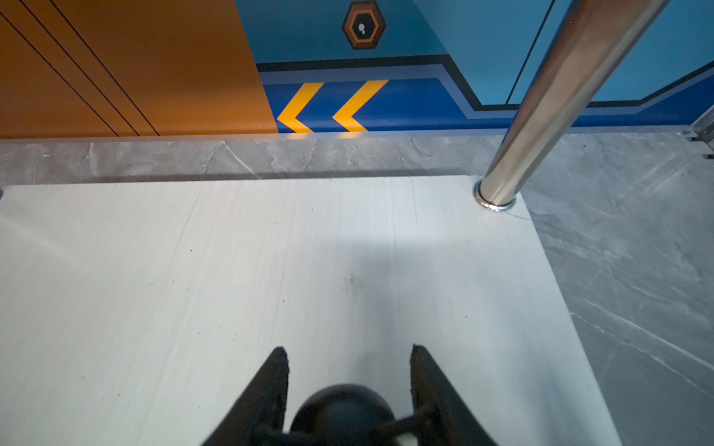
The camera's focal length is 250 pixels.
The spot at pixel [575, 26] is 106 mm above the shelf.
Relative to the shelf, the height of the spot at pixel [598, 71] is 94 mm.
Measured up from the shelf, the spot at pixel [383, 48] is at 19 mm.
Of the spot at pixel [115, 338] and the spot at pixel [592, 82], the spot at pixel [115, 338] is lower.
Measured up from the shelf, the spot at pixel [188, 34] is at 45 mm.
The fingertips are 57 mm off the shelf.
